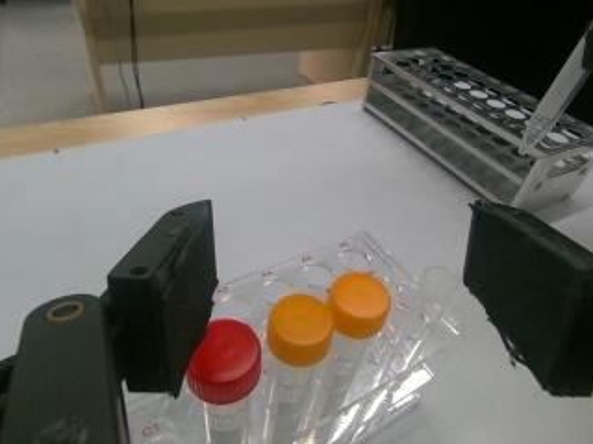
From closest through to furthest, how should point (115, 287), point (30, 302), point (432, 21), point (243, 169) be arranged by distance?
point (115, 287)
point (30, 302)
point (243, 169)
point (432, 21)

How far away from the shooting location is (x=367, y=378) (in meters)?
0.167

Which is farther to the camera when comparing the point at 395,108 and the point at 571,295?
the point at 395,108

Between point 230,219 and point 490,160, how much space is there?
9.66 inches

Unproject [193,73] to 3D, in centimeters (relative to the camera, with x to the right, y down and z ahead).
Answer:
(-57.7, -83.9, 226.3)

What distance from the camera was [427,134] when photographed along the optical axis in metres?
0.448

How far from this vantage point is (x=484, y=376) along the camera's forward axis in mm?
250

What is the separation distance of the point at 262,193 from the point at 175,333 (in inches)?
11.84

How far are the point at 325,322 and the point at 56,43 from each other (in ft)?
9.772

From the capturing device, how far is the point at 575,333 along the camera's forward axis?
0.230ft

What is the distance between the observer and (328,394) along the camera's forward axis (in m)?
0.159

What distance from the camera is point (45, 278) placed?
275mm

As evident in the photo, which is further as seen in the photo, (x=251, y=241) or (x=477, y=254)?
(x=251, y=241)

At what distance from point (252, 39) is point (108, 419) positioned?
1723 millimetres

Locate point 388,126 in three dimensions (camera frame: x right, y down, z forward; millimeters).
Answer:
(113, -118, 494)

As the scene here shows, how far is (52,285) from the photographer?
0.271 metres

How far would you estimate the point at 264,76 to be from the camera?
232.7 centimetres

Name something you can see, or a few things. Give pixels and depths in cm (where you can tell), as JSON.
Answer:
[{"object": "metal rack", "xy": [484, 115], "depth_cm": 37.4}, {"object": "red-capped tube", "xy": [225, 363], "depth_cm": 10.5}, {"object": "clear plastic rack", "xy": [390, 278]}]
